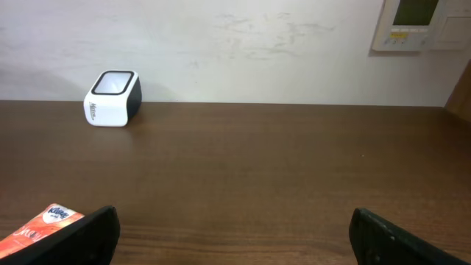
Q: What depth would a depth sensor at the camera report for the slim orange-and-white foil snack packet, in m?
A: 0.267 m
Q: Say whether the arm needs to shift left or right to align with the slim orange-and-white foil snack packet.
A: left
